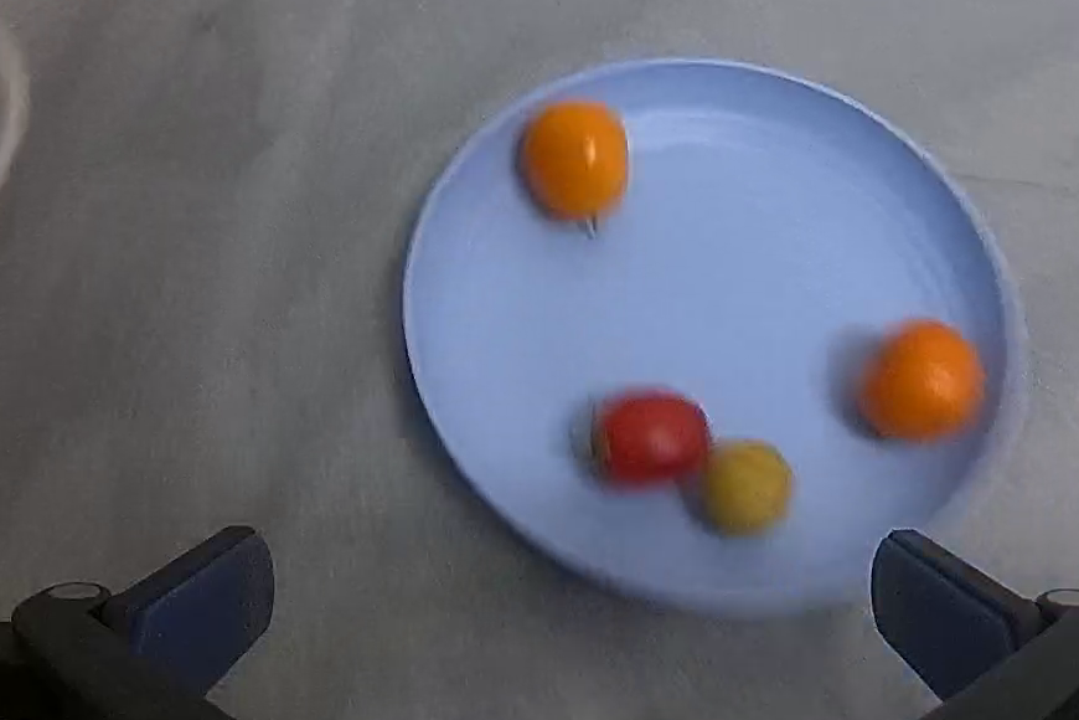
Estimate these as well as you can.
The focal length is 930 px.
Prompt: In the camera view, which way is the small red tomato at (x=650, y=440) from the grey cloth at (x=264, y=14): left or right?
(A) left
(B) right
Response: B

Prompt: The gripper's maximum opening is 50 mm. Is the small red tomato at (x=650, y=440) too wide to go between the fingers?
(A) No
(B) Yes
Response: A

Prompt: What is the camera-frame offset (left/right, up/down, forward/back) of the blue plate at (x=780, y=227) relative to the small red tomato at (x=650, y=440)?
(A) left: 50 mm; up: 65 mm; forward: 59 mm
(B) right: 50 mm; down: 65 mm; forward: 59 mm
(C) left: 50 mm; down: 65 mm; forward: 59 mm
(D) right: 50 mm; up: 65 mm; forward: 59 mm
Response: D

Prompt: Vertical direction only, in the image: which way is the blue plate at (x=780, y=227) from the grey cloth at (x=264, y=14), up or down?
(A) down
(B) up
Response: A

